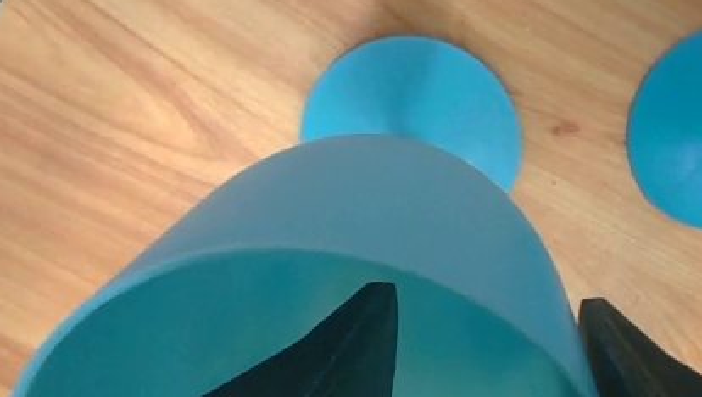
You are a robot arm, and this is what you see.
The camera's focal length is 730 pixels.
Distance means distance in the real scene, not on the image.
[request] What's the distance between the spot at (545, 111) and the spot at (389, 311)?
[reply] 13.1 centimetres.
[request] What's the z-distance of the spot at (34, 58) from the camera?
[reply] 26.0 centimetres.
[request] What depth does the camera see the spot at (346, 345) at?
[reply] 10.9 centimetres.
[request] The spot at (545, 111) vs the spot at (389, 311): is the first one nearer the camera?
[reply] No.
